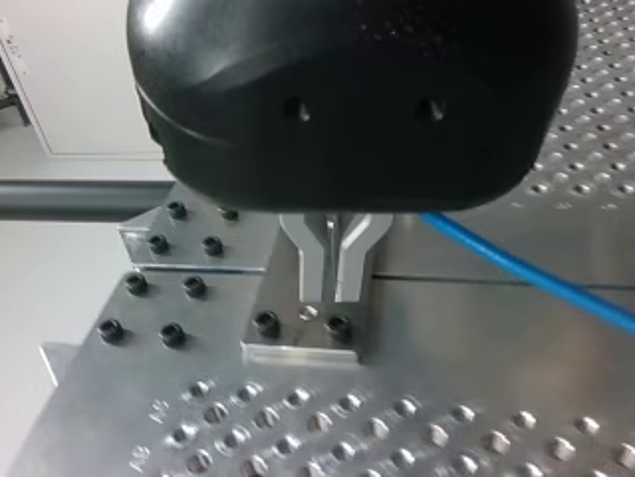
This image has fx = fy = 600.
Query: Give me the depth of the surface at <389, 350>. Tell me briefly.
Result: Along the camera's viewing axis, the surface at <389, 350> is 24 cm out.
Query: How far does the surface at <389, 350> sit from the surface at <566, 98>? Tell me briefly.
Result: Between the surface at <566, 98> and the surface at <389, 350>, the distance is 23 cm.
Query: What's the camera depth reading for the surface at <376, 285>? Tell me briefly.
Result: The surface at <376, 285> appears at a camera distance of 27 cm.
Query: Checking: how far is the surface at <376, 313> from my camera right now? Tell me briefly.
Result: Looking through the camera, the surface at <376, 313> is about 26 cm away.
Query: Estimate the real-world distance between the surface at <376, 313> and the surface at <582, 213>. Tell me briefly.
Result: Between the surface at <376, 313> and the surface at <582, 213>, the distance is 12 cm.
